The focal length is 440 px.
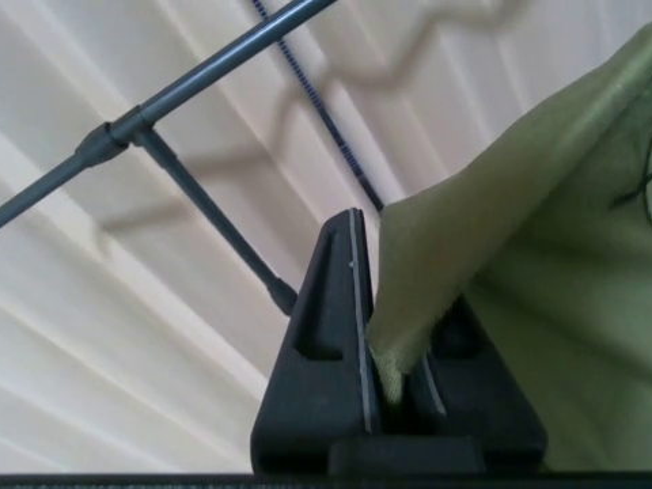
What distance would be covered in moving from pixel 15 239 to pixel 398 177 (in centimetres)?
61.4

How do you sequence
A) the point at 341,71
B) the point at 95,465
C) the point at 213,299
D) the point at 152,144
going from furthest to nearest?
the point at 95,465
the point at 213,299
the point at 341,71
the point at 152,144

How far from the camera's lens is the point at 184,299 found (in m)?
0.775

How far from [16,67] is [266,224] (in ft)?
1.266

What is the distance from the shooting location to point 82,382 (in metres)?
0.908

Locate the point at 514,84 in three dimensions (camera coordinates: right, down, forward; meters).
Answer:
(0.279, -0.238, 0.652)

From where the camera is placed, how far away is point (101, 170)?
2.148 ft

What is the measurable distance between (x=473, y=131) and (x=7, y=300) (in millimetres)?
809

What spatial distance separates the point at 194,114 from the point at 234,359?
1.598 ft

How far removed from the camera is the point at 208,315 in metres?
0.808

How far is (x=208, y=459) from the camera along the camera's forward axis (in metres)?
1.117

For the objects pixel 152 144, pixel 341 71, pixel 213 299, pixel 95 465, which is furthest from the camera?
pixel 95 465

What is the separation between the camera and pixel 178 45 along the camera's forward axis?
23.39 inches

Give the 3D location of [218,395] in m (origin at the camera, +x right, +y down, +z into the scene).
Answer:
(-0.246, 0.342, 1.008)

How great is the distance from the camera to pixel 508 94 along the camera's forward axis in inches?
25.88

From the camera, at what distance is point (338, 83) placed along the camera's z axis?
58.1cm

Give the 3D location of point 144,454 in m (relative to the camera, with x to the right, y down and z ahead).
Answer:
(-0.438, 0.505, 1.071)

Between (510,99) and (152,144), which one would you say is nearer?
(152,144)

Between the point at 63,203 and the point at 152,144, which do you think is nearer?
the point at 152,144

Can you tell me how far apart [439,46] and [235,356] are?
656 mm

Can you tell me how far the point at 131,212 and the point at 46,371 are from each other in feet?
1.410

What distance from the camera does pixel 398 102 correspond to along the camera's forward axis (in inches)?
26.41

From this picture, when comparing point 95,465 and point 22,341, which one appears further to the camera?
point 95,465
